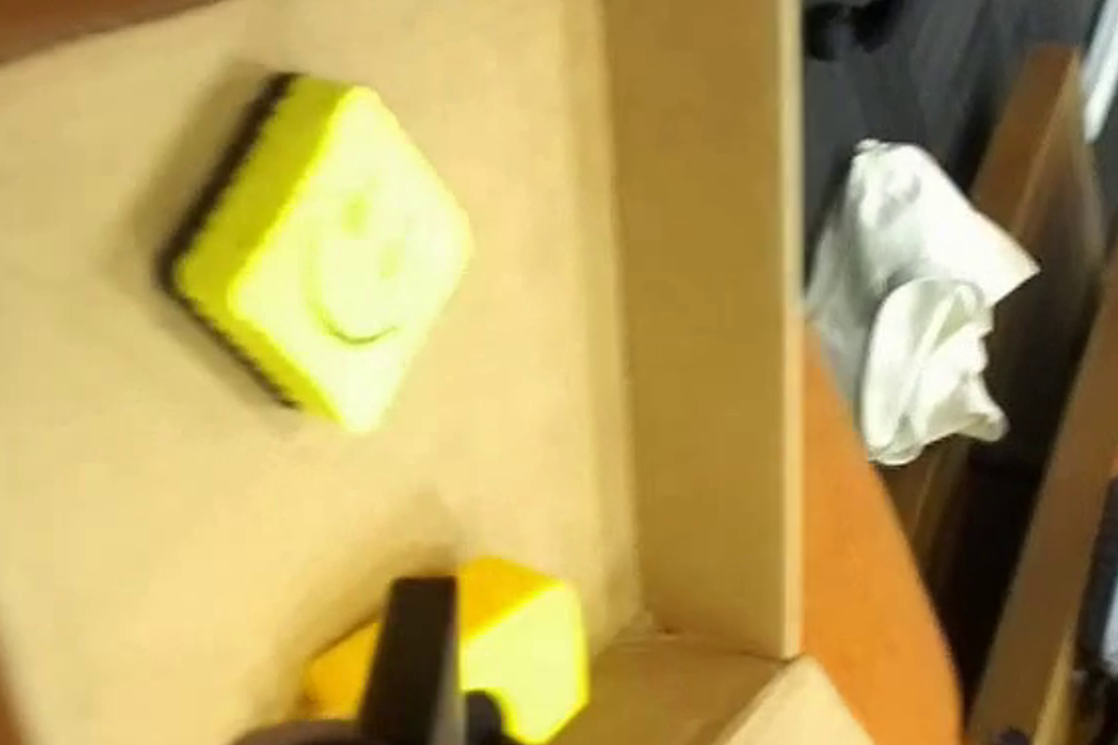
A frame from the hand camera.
Side to side, the width of the yellow box at (346, 260) is about 53 mm.
Straight-line distance, the cardboard box at (697, 228) to the yellow box at (346, 260): 130 mm.
